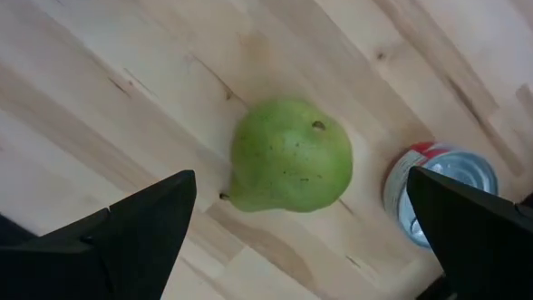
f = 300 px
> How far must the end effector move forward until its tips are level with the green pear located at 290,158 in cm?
6.0
